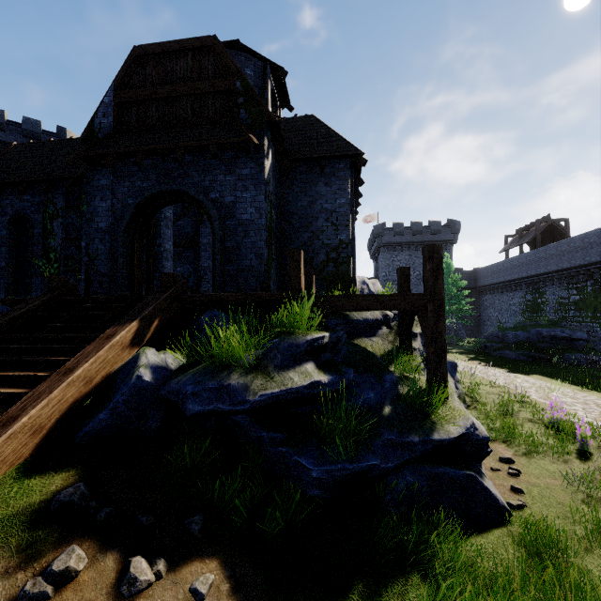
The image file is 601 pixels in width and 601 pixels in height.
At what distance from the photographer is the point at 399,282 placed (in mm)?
9312

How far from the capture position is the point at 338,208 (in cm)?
1238

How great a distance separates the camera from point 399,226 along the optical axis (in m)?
42.7

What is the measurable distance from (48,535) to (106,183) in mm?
10656

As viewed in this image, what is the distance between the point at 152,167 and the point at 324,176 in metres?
6.49

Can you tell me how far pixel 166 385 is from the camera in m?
4.52

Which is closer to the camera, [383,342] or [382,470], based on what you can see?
[382,470]

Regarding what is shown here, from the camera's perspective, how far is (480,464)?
20.1ft

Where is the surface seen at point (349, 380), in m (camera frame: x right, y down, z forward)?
(0.86, 1.40, 5.22)

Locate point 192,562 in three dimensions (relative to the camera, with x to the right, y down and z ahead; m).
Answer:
(-1.18, 2.83, 3.26)

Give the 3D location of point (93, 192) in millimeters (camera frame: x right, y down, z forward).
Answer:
(-7203, -3773, 10453)

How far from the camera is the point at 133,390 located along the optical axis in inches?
169

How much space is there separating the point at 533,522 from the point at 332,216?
10601 mm

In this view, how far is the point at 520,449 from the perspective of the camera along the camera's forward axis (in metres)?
7.82

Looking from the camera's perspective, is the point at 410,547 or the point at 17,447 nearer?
the point at 17,447

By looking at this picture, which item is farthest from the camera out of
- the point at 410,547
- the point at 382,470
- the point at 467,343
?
the point at 467,343

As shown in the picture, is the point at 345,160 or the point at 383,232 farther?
the point at 383,232

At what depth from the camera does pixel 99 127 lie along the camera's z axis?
10.5 m

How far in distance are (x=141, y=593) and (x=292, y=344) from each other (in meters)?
3.29

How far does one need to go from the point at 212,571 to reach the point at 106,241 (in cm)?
1030

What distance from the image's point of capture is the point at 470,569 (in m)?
3.88

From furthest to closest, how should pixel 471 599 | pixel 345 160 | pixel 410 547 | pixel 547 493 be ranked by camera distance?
pixel 345 160, pixel 547 493, pixel 410 547, pixel 471 599

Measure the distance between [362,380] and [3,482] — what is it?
5.12 m
